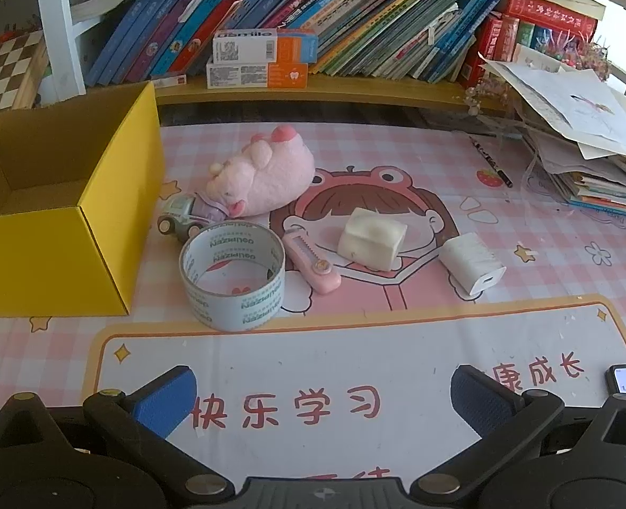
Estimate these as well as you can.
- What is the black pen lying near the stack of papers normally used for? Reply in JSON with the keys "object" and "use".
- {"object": "pen", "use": "writing"}
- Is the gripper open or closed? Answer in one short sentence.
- The gripper is open.
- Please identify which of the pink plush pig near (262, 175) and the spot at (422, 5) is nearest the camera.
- Pretty sure it's the pink plush pig near (262, 175).
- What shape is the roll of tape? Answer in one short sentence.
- It is a round, hollow ring.
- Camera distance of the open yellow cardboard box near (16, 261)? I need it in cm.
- It's roughly 24.4 centimetres from the lens.
